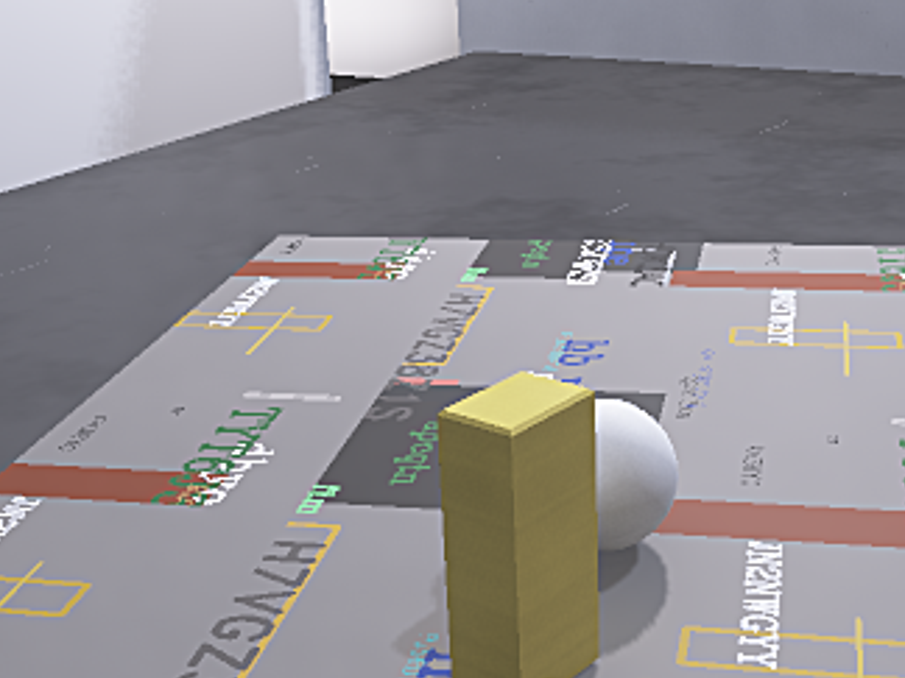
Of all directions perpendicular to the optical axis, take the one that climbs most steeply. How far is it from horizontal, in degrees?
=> 70
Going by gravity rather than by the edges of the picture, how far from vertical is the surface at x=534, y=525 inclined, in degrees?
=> 0
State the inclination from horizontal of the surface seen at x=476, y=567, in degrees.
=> 90
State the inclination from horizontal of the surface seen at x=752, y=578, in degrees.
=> 0
